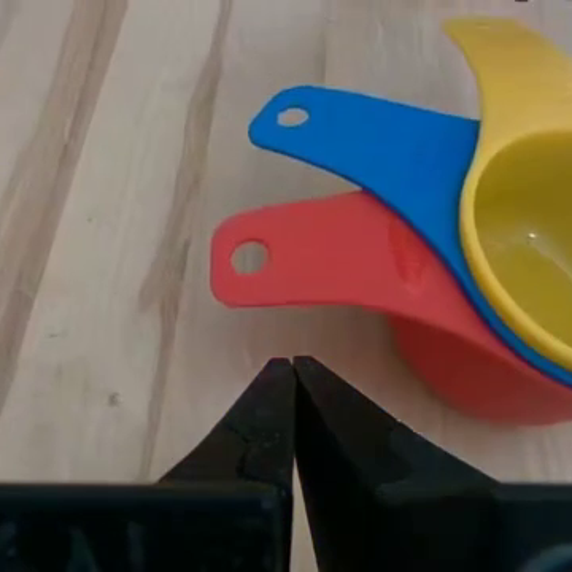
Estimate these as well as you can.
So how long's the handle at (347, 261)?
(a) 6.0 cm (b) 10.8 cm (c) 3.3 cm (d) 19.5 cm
(a)
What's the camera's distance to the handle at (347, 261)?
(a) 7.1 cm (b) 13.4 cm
(b)
